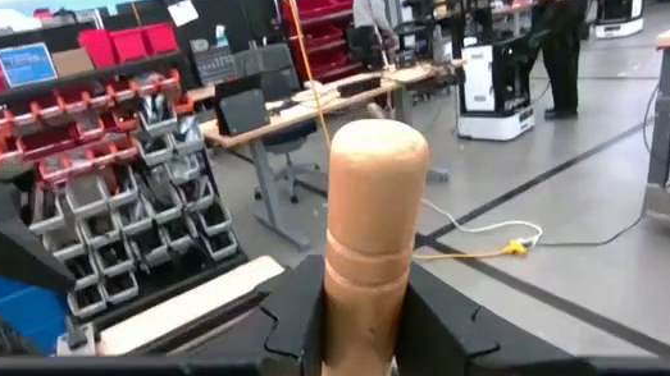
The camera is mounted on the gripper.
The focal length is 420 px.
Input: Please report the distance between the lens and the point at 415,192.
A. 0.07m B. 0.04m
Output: A.
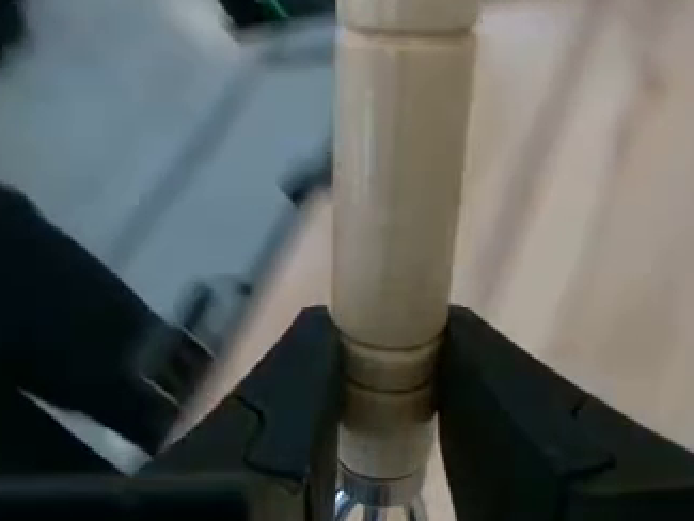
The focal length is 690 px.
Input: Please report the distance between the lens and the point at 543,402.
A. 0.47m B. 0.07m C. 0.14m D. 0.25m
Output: B.
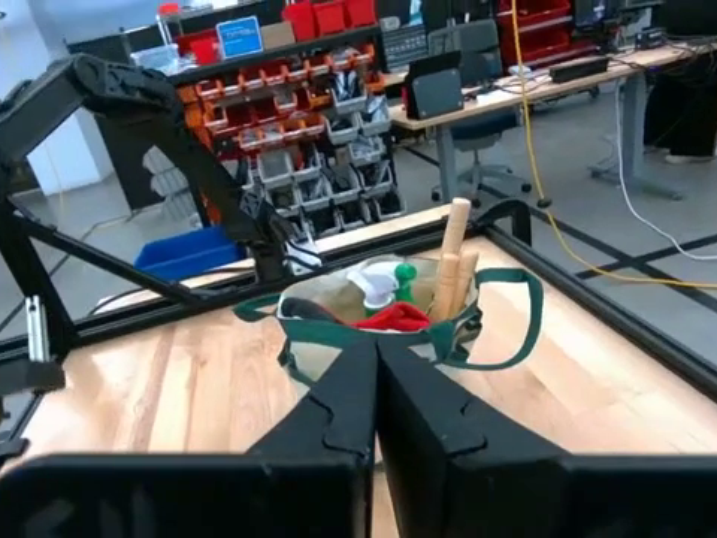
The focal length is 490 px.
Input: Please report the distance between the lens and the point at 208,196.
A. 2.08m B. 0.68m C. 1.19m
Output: B.
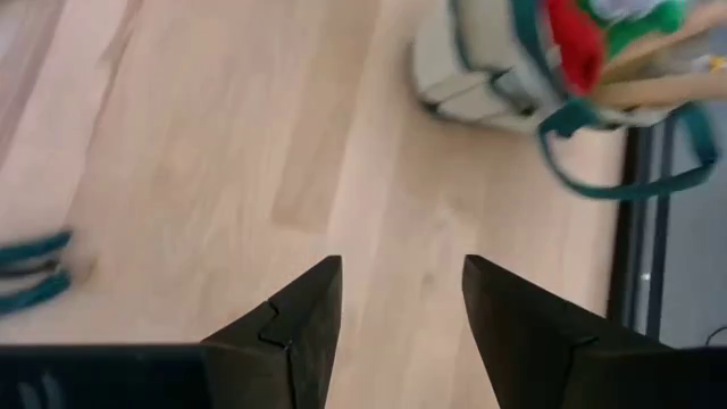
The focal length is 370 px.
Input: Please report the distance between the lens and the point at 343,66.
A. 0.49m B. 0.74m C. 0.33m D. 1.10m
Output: C.
